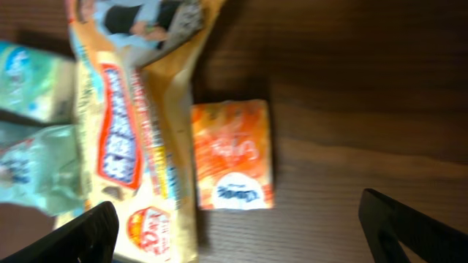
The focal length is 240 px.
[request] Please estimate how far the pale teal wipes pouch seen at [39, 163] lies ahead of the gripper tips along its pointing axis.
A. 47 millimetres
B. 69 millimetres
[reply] B
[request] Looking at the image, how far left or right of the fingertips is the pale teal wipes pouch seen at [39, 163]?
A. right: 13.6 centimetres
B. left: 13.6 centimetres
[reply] B
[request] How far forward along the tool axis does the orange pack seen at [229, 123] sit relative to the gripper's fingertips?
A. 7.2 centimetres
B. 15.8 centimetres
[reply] A
